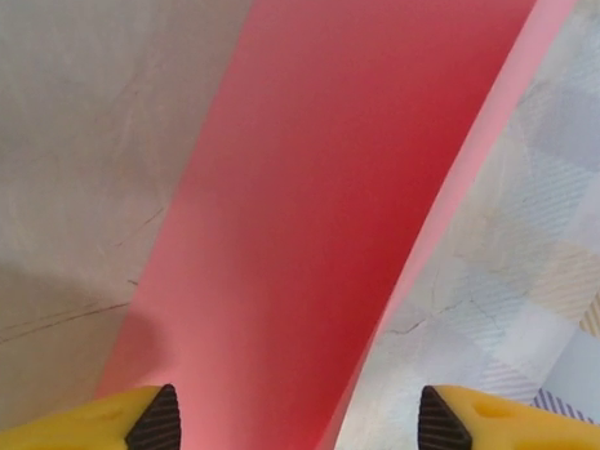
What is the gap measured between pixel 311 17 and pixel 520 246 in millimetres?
198

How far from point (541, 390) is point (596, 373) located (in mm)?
66

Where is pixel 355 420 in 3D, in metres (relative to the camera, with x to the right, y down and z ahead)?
(0.021, 0.075, 0.195)

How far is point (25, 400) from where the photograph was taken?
0.08 m

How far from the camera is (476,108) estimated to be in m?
0.15

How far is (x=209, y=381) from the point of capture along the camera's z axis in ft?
0.38

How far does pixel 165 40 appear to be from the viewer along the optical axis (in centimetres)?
7.0

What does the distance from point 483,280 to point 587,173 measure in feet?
0.34

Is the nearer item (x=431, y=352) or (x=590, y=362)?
(x=431, y=352)

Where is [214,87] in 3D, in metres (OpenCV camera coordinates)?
(-0.014, -0.022, 0.080)

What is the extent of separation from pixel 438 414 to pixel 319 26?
6.9 centimetres

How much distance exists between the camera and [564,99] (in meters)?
0.20

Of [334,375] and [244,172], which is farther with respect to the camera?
[334,375]

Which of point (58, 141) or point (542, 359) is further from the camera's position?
point (542, 359)

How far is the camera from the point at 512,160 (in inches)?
7.37

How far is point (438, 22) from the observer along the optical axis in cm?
11.4

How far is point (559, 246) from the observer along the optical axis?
31.0 cm

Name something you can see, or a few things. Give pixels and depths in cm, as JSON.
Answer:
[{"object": "counter", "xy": [16, 101], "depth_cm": 6.0}]
